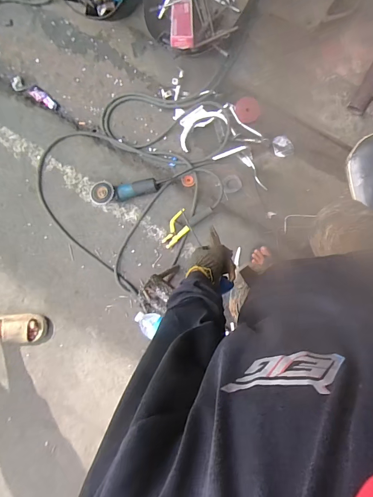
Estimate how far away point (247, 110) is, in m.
1.334
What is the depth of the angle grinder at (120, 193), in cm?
130.2
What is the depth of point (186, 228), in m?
1.288
